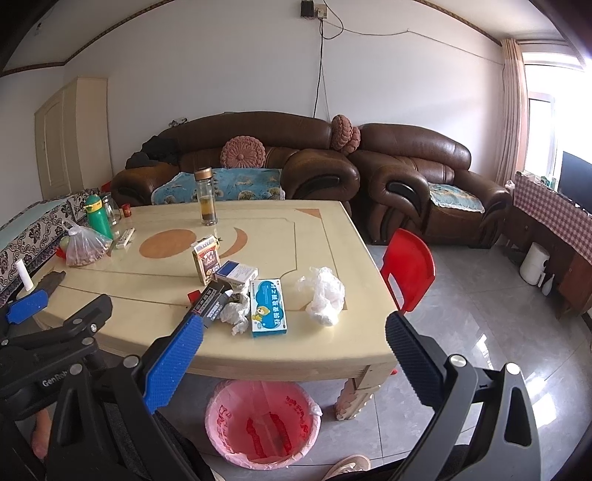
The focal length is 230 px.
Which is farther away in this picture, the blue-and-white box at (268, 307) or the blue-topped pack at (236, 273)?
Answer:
blue-topped pack
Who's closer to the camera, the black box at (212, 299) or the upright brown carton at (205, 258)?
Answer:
black box
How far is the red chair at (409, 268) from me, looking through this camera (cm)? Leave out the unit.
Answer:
66.4
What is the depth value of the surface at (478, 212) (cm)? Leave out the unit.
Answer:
133.5
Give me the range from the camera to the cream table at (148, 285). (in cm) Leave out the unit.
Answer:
48.9
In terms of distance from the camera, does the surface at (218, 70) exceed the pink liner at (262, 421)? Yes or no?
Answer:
Yes
